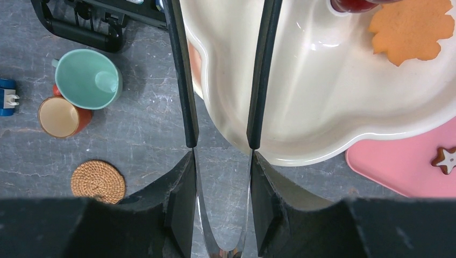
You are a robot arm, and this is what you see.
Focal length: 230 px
Give the along-axis distance from the fingertip plane to the pink tray at 391,161. Reply in plain English.

The forward distance from the fingertips along the approach axis to the pink tray at 391,161 is 0.129 m.

How far in front of the end effector tip, along its axis, is the orange flower cookie at 411,23? Reply in plain English.

To be level with the orange flower cookie at 411,23, the gripper must still advance 0.049 m.

Find the left/right offset of the orange flower cookie at 411,23 relative to the tips of the gripper. Reply in plain English.

The side-to-side move that centers the gripper on the orange flower cookie at 411,23 is 0.107 m to the right.

Could you estimate how far the teal cup at 87,72 is from the fingertips of the gripper? Reply in plain English.

Measured at the fingertips, my distance to the teal cup at 87,72 is 0.338 m.

Side offset from my fingertips to the pink tray at 391,161? Reply in plain English.

For the fingers to line up with the pink tray at 391,161, the hand should shift 0.287 m to the right.

